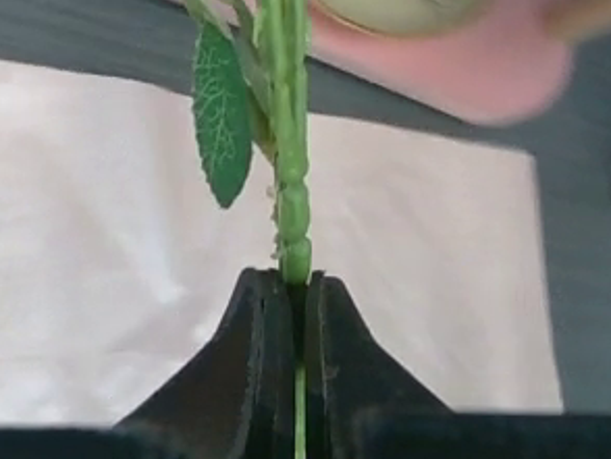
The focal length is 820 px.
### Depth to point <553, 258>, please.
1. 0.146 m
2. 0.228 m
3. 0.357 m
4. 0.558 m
4

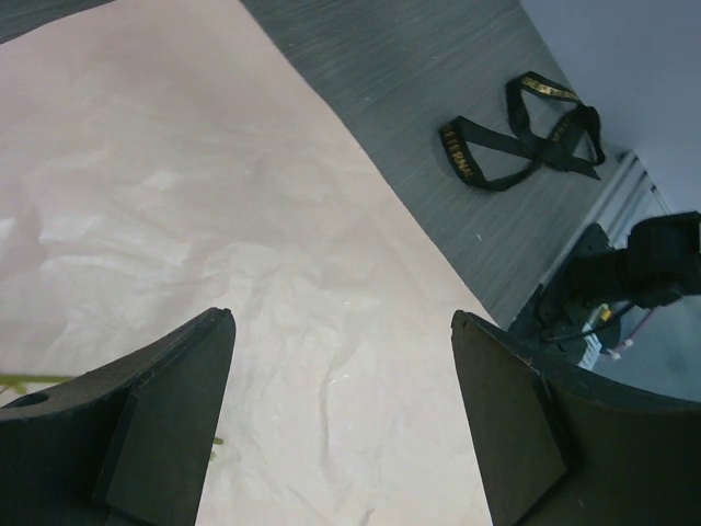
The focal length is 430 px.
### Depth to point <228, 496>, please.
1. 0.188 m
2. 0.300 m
2

